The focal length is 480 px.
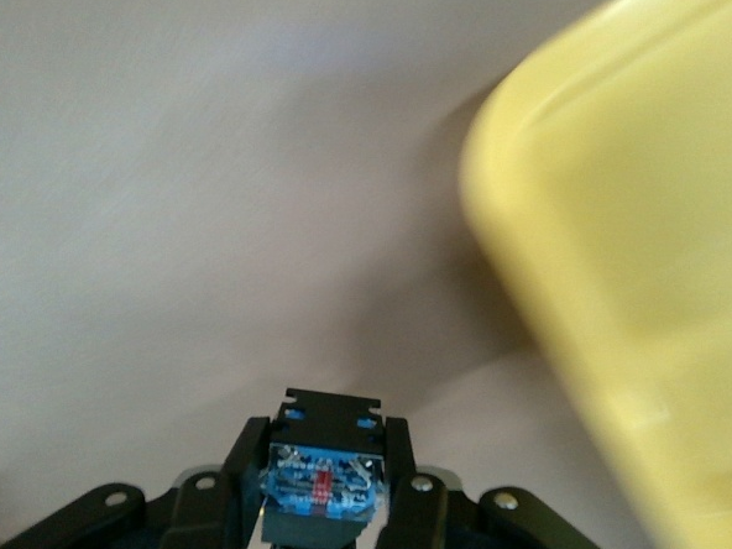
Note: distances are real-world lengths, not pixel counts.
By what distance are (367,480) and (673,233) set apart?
0.478 feet

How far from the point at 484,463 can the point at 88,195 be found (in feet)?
0.671

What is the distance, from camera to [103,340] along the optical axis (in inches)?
8.01

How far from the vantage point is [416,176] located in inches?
7.01

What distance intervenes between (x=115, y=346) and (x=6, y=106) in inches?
3.97

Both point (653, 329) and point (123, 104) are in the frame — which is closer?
point (123, 104)

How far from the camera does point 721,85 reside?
16.5 centimetres

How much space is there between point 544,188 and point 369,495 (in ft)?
0.396

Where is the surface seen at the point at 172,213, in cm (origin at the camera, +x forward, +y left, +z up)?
(18.5, 7.5, 2.4)

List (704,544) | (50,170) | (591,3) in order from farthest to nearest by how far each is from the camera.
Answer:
1. (704,544)
2. (50,170)
3. (591,3)

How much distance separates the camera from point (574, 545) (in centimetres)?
9.5

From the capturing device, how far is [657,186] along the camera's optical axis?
17.5 cm

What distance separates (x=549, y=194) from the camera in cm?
17.6

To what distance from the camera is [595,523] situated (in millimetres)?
233

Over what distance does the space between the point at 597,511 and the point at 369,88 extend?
0.220 metres

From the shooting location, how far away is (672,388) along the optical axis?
206 mm

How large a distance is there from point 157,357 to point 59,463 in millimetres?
80

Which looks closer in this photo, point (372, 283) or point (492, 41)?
point (492, 41)

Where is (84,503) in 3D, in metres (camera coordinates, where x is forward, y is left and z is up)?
(0.107, 0.064, -0.052)

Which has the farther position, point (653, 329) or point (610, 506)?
point (610, 506)

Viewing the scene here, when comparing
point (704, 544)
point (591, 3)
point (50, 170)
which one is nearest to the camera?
point (591, 3)

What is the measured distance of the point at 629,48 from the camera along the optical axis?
6.01 inches

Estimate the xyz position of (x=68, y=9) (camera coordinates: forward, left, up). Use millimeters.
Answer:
(161, 102, 91)
